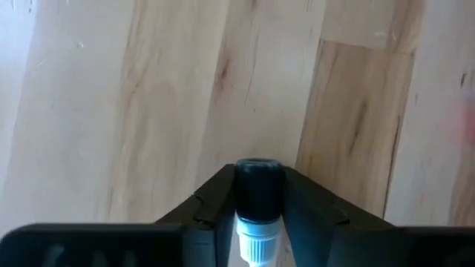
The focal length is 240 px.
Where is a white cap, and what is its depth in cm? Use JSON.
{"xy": [260, 236], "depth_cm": 9.3}
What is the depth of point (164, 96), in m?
0.109
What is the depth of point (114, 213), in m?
0.110
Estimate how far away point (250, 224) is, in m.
0.092
